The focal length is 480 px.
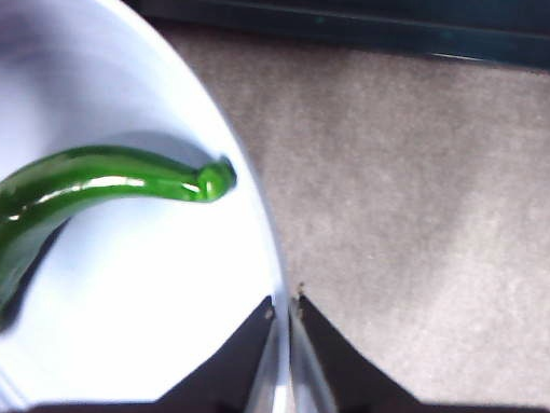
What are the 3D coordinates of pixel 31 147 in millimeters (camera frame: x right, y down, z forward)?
(-85, -21, 172)

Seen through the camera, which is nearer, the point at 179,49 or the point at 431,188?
the point at 431,188

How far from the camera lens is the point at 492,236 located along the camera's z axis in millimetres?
179

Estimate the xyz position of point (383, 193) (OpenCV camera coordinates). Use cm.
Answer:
(4.4, -0.5, 19.6)

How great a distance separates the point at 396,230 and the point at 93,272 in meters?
0.12

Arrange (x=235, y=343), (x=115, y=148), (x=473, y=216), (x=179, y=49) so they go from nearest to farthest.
(x=235, y=343), (x=115, y=148), (x=473, y=216), (x=179, y=49)

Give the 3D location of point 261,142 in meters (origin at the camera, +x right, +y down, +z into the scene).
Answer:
(-0.006, -0.029, 0.219)

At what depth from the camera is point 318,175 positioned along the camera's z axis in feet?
0.68

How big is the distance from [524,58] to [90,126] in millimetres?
146

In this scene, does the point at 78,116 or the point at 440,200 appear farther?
the point at 440,200

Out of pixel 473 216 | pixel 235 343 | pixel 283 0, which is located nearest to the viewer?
pixel 235 343

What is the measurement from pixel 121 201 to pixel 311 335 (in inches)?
3.56

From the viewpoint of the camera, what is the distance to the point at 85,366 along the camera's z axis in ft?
0.60

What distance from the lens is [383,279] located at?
20.1cm

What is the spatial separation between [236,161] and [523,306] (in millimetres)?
125

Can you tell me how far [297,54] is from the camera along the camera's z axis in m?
0.20

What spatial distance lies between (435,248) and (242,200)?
3.49 inches

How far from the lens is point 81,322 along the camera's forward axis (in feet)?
0.60

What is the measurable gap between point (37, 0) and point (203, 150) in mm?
63

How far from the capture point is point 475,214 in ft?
0.59

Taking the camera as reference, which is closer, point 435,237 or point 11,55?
point 11,55

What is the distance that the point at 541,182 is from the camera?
0.555 feet

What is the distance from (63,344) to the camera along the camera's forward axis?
186 mm
